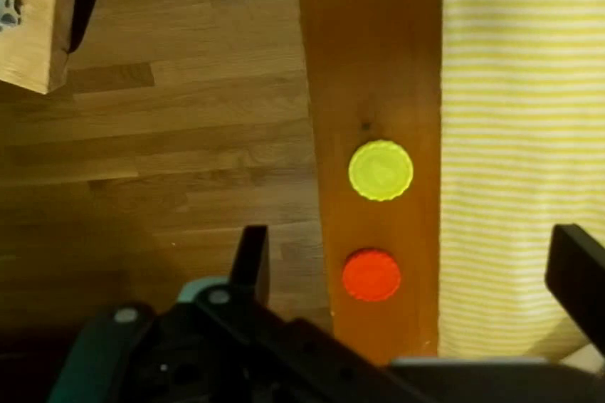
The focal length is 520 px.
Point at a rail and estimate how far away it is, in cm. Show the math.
Pixel: (371, 45)
Edges: (314, 140), (440, 140)
Apparent size = 440 - 314 = 126 px
Physical size ~ 6.3 cm
Distance from the camera = focal length * physical size / apparent size = 520 * 6.3 / 126 = 26.0 cm
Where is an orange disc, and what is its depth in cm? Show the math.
Pixel: (371, 275)
Edges: (342, 275), (401, 275)
Apparent size = 401 - 342 = 59 px
Physical size ~ 3.3 cm
Distance from the camera = focal length * physical size / apparent size = 520 * 3.3 / 59 = 29.1 cm
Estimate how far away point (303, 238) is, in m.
1.361
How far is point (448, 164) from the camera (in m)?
0.377
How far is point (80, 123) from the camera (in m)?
1.264
